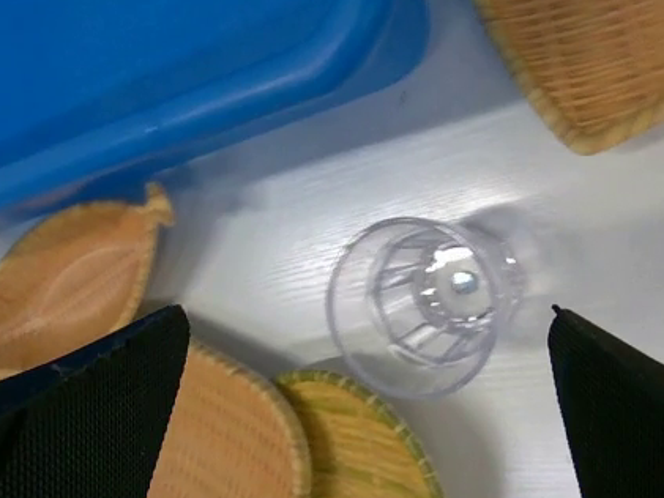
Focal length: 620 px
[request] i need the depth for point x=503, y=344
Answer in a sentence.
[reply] The distance between the lens and point x=503, y=344 is 346 millimetres.
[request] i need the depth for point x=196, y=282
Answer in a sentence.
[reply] The distance between the lens and point x=196, y=282 is 447 millimetres.
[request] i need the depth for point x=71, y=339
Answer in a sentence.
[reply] The distance between the lens and point x=71, y=339 is 487 millimetres.
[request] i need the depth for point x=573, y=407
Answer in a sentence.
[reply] The distance between the lens and point x=573, y=407 is 124 millimetres.
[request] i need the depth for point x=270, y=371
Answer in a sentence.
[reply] The distance between the lens and point x=270, y=371 is 424 millimetres.
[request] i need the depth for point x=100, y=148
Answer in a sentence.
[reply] The distance between the lens and point x=100, y=148 is 280 millimetres.
